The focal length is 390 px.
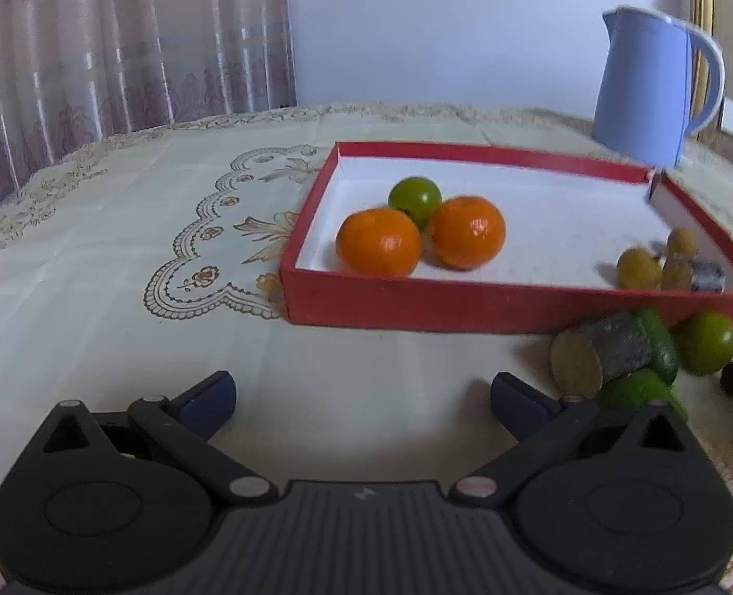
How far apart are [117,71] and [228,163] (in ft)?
2.103

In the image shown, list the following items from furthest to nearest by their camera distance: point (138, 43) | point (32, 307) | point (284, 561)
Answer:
point (138, 43) → point (32, 307) → point (284, 561)

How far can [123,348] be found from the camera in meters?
0.172

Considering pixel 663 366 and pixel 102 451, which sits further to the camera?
pixel 663 366

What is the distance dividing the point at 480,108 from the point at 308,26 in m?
0.808

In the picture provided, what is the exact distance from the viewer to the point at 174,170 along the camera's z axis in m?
0.366

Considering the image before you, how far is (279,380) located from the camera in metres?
0.161

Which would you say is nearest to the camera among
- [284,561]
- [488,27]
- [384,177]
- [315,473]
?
[284,561]

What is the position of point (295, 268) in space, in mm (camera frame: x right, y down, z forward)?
(-34, -14, 184)

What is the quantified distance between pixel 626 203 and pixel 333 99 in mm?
1093

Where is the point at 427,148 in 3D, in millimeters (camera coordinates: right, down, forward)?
(50, -123, 302)

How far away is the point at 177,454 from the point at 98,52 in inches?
36.08

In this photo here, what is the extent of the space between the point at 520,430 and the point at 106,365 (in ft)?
0.613

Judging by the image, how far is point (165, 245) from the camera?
0.815 ft

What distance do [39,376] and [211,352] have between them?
10.7 centimetres

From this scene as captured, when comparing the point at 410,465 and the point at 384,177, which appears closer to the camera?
the point at 410,465

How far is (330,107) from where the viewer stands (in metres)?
0.544

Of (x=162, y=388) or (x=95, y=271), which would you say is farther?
(x=95, y=271)

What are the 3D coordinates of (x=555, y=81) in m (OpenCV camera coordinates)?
(0.554, -0.624, 0.904)

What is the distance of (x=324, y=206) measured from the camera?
0.257m

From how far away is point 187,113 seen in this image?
0.825 meters

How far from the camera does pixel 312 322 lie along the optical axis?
185 millimetres

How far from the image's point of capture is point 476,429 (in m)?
0.140
